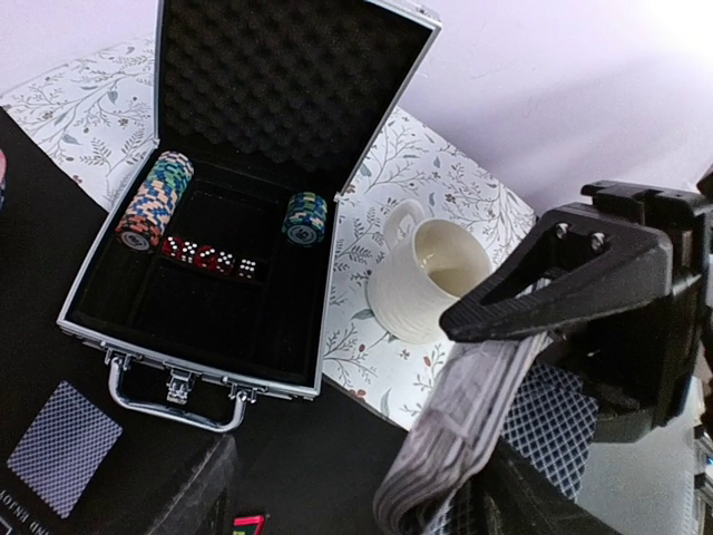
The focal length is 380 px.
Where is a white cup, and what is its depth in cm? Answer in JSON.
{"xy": [414, 289], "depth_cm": 31.5}
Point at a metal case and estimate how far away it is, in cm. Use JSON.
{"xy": [125, 353], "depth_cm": 22.8}
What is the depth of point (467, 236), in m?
0.357
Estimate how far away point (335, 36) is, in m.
0.250
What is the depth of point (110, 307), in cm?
25.4
